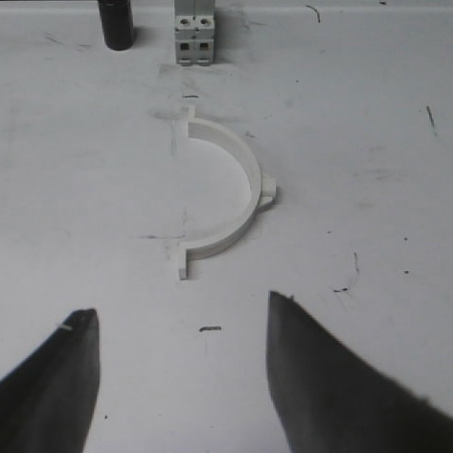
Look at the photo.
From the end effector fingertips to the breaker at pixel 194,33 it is 0.358 m.
